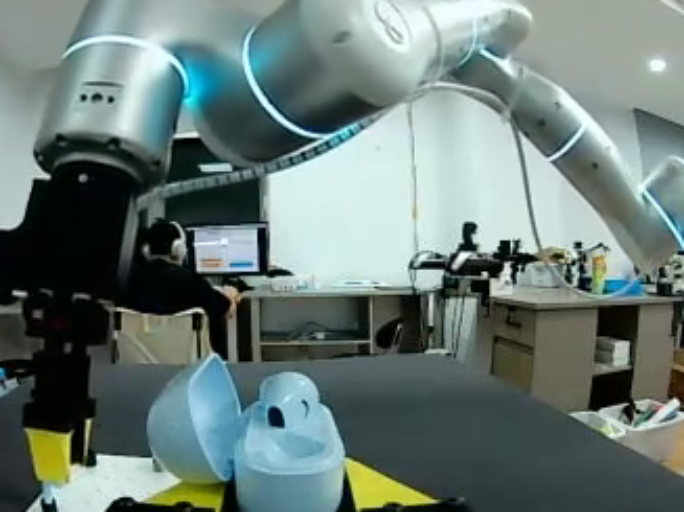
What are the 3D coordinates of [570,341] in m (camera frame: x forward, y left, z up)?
(1.688, -0.989, -0.340)

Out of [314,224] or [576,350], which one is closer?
[576,350]

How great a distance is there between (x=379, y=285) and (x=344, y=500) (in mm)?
2512

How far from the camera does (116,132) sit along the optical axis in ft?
0.731

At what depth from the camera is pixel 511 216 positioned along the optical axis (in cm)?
297.8

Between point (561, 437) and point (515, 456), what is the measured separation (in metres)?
0.066

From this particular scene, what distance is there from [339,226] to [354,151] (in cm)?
53.6

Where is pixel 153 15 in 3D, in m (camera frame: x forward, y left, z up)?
(0.245, 0.120, 0.166)

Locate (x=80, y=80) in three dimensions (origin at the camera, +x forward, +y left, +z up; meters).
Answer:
(0.221, 0.156, 0.113)

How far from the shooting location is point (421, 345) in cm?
265.7

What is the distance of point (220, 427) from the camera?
95mm

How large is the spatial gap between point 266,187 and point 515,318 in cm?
180.0

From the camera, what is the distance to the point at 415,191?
9.771 ft

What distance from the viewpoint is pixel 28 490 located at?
227 mm

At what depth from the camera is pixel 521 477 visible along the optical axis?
28.9 centimetres

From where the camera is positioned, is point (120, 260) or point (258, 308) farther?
point (258, 308)

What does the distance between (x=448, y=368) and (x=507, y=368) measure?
54.42 inches

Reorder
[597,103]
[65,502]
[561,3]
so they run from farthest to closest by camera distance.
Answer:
[597,103], [561,3], [65,502]

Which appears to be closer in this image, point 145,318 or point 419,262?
point 145,318

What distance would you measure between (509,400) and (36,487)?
0.489m

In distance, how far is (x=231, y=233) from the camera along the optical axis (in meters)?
2.639

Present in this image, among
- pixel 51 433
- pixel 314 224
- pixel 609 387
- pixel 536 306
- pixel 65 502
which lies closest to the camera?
pixel 51 433

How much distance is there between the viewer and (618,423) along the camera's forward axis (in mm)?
1434
